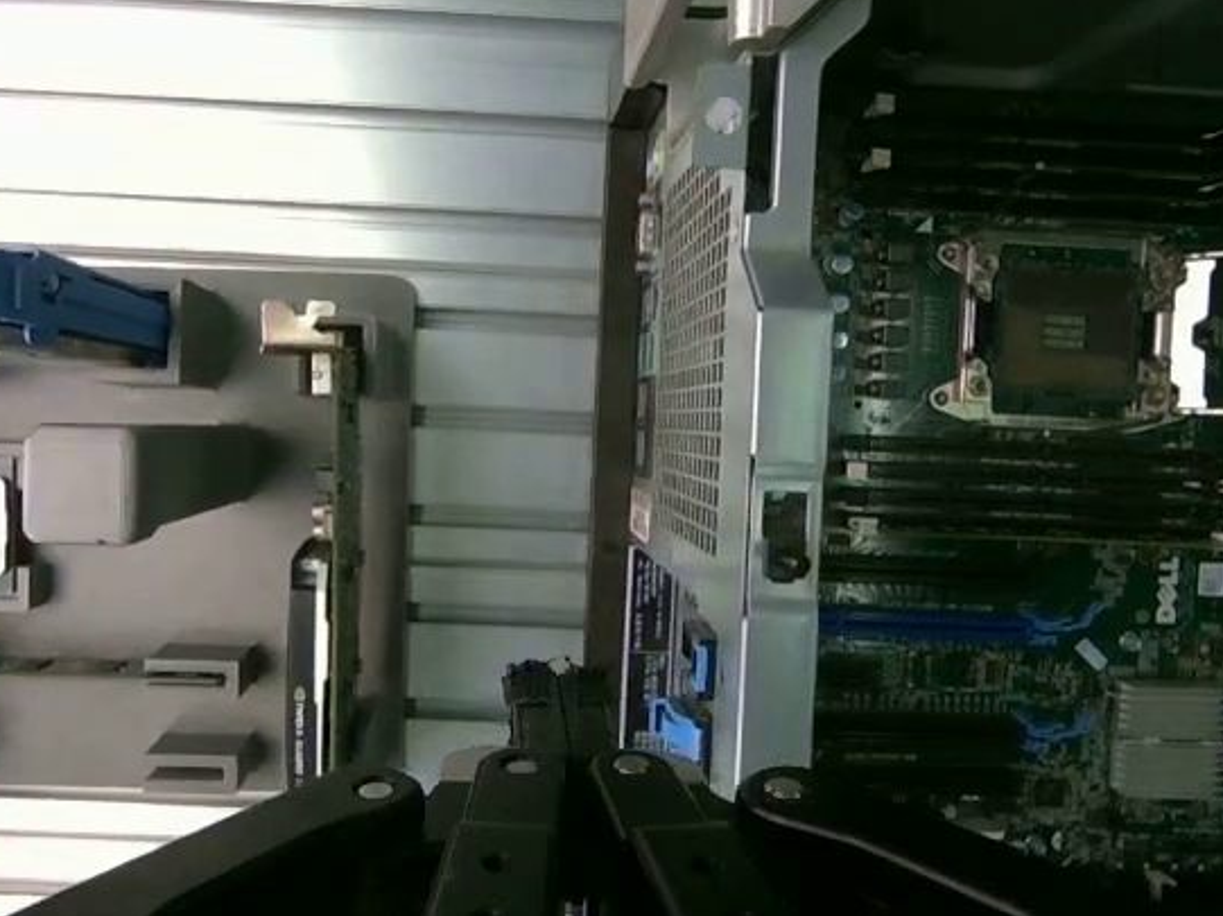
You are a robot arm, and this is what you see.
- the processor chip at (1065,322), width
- About 0.058 meters across.
